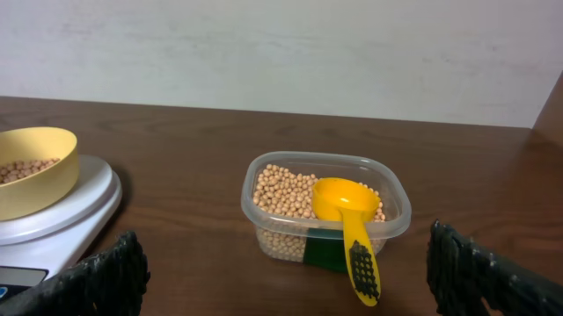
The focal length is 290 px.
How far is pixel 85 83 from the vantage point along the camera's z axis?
590 mm

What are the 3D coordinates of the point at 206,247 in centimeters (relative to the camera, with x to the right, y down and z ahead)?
(-7.7, 9.7, 30.3)

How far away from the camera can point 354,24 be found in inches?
21.03

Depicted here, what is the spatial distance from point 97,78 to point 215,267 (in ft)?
1.678

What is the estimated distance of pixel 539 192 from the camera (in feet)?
1.411

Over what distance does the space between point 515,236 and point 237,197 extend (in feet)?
1.142

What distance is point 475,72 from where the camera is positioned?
1.910 ft

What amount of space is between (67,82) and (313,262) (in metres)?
0.621

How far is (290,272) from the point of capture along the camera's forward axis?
0.283 metres

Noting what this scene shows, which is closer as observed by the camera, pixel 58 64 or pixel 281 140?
pixel 281 140

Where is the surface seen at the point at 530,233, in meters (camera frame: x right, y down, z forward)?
(0.315, 0.097, 0.353)

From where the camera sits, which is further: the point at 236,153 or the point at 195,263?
the point at 236,153

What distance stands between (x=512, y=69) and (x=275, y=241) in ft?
2.062

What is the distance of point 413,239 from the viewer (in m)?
0.332

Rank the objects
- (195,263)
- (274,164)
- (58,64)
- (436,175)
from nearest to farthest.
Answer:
1. (195,263)
2. (274,164)
3. (436,175)
4. (58,64)

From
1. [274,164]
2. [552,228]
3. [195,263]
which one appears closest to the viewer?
[195,263]

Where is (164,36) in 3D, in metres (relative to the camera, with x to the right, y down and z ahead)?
(-0.219, -0.230, 0.542)

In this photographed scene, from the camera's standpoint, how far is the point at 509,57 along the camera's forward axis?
56.9 centimetres

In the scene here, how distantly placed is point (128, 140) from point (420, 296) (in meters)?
0.474

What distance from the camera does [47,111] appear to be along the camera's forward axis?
56.5 cm

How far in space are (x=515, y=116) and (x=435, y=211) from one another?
1.452 feet

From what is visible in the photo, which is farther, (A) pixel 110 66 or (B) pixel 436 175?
(A) pixel 110 66

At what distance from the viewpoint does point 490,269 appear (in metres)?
0.068
